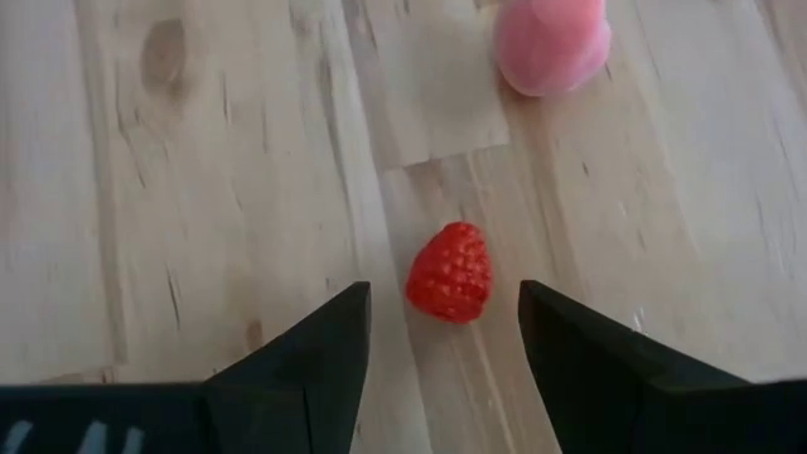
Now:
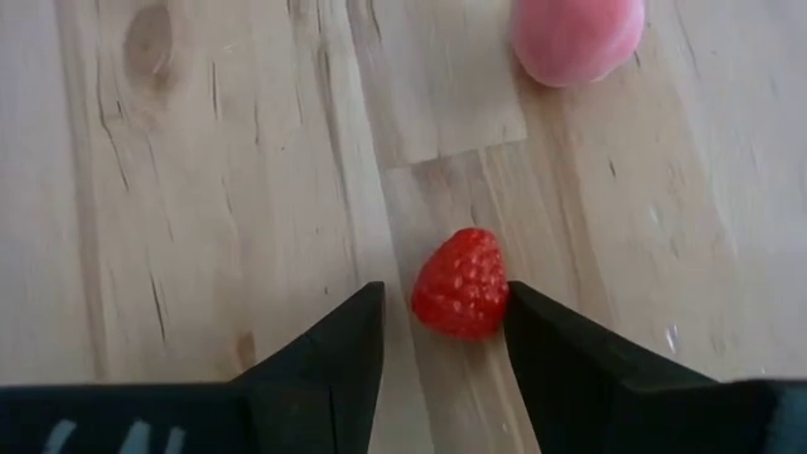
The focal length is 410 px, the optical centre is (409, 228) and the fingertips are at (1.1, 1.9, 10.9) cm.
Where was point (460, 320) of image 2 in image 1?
[449, 302]
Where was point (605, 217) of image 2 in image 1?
[580, 212]
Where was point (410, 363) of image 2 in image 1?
[404, 343]
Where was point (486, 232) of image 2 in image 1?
[472, 226]
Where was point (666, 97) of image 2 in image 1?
[633, 105]
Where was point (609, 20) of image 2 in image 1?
[578, 38]
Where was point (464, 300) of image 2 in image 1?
[452, 285]
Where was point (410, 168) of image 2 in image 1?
[404, 169]
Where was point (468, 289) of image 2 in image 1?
[456, 275]
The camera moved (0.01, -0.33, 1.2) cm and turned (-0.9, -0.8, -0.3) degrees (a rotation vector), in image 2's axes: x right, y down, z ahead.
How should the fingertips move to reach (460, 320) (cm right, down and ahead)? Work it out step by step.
In image 1: (449, 302)
Lens distortion: small
Without the rotation = (449, 302) rotated by (0.9, 0.8, 0.3) degrees = (454, 296)
Parallax in y = 296 - 320 = -24 px
Pixels from centre = 296 - 228 = 68 px
Depth = (focal length × move down - pixels from centre × move ahead) / parallax = (410 × (-0.33) - 68 × 1.2) / (-24) = (-135.3 - 81.6) / (-24) = -216.9 / (-24) = 9.0 cm
Right of the camera = (x - centre x) × depth / focal length = (460 - 409) × 9.0 / 410 = 1.1 cm
Down from the camera = (y - centre y) × depth / focal length = (320 - 228) × 9.0 / 410 = 2.0 cm
Offset = (right, down, depth) - fingertips = (1.1, 2.0, 9.0) - (1.1, 1.9, 10.9) = (0.0, 0.1, -1.9) cm
Between the fingers? yes
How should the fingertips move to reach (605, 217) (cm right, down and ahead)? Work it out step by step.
In image 1: (580, 212)
Lens distortion: small
Without the rotation = (580, 212) rotated by (0.9, 0.8, 0.3) degrees = (587, 206)
Parallax in x = 587 - 605 = -18 px
Pixels from centre = 587 - 409 = 178 px
Depth = (focal length × move right - pixels from centre × move ahead) / parallax = (410 × 0.01 - 178 × 1.2) / (-18) = (4.1 - 213.6) / (-18) = -209.5 / (-18) = 11.6 cm
Right of the camera = (x - centre x) × depth / focal length = (605 - 409) × 11.6 / 410 = 5.5 cm
Down from the camera = (y - centre y) × depth / focal length = (217 - 228) × 11.6 / 410 = -0.3 cm
Offset = (right, down, depth) - fingertips = (5.5, -0.3, 11.6) - (1.1, 1.9, 10.9) = (4.4, -2.2, 0.7) cm
Between the fingers? no
